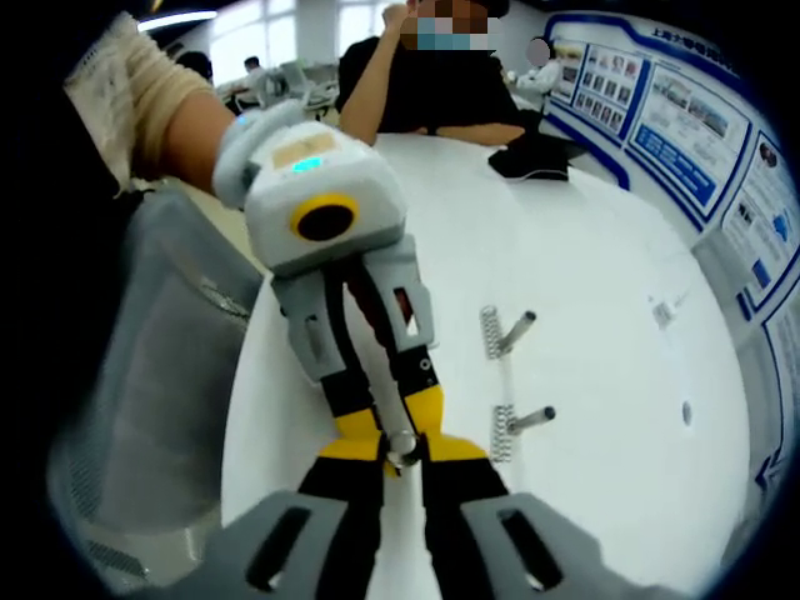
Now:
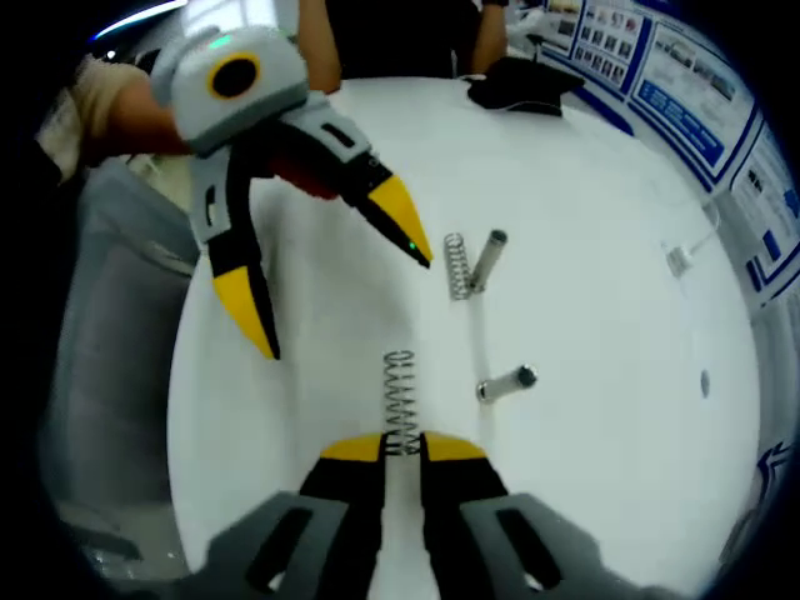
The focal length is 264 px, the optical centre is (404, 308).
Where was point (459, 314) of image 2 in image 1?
[492, 370]
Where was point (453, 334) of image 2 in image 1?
[489, 385]
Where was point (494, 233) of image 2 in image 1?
[526, 313]
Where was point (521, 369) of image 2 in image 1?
[545, 408]
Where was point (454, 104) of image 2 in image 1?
[477, 173]
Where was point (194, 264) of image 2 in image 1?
[245, 306]
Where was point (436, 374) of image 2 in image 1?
[478, 415]
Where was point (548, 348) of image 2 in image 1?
[557, 394]
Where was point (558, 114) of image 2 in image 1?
[565, 179]
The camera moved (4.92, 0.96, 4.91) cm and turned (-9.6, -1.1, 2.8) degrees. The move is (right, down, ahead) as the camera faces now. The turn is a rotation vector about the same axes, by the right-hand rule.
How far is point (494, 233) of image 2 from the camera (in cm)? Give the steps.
Match in image 1: (526, 313)
Lens distortion: too large to triangulate
Estimated depth ≈ 14.3 cm
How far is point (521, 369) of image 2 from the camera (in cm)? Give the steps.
Match in image 1: (545, 408)
Lens distortion: too large to triangulate
Estimated depth ≈ 11.1 cm
